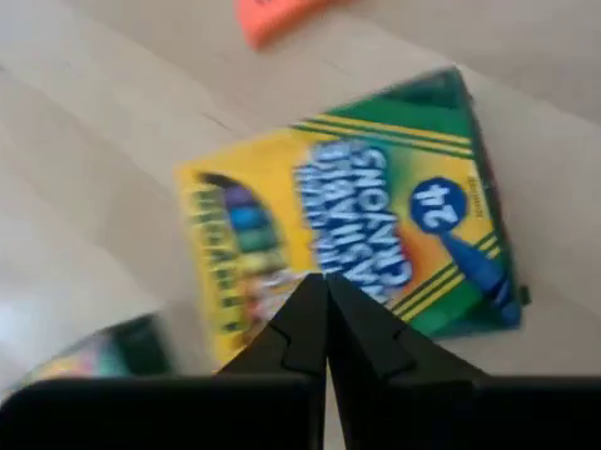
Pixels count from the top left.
> I want to know how far pixel (55, 99) is from the camera. Reply in plain English.
About 20.9 cm from the camera.
> Pixel (566, 58) is it farther from camera than pixel (35, 95)? True or false?
False.
> Calculate the distance from pixel (94, 79) to pixel (55, 99). Reply in plain English.
My estimate is 3.0 cm.
> Measure pixel (436, 331) to pixel (188, 89), straight line. Reply in plain English.
Approximately 13.8 cm.
> How far away does pixel (436, 331) sit from the point where this was shot? Reply in plain English.
Maybe 11.5 cm.
> Can you estimate how far pixel (35, 95) is from pixel (163, 305)? Reply in plain English.
About 13.8 cm apart.
> What's the camera's distance to pixel (163, 305)? Reply in plain English.
The depth is 18.4 cm.
